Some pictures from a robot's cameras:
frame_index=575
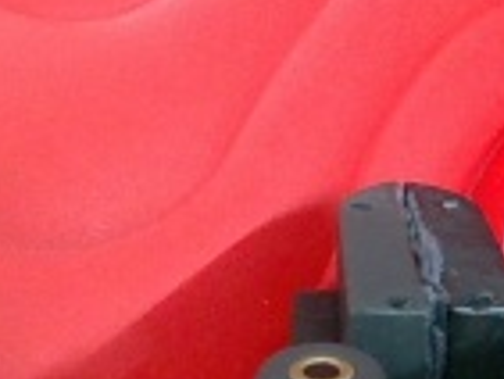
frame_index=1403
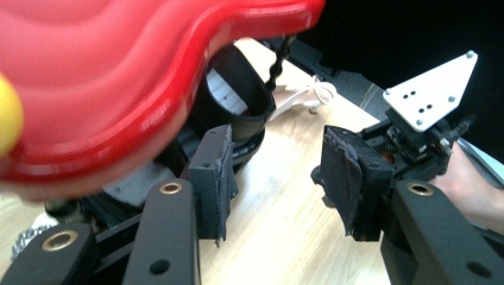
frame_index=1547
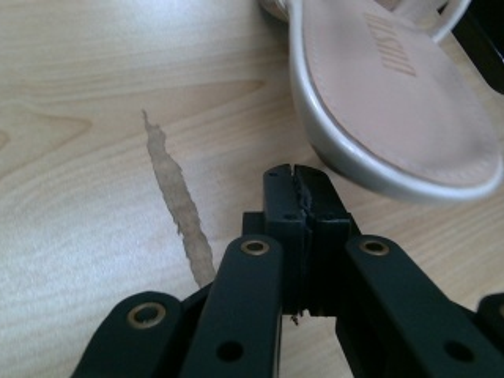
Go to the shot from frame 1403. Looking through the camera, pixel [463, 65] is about 25.2 centimeters away.
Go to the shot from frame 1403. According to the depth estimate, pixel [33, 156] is 9.4 centimeters from the camera.
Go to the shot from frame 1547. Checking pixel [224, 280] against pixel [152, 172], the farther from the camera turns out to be pixel [152, 172].
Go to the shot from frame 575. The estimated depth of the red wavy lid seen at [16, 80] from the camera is 9.6 centimeters.
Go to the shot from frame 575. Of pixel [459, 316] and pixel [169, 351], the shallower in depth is pixel [459, 316].
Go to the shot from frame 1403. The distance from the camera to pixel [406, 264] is 6.7 centimeters.
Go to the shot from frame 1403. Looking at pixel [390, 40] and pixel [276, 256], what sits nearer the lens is pixel [276, 256].
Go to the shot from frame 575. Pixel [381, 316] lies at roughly 7.4 centimeters from the camera.
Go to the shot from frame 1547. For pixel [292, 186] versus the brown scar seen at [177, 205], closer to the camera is pixel [292, 186].
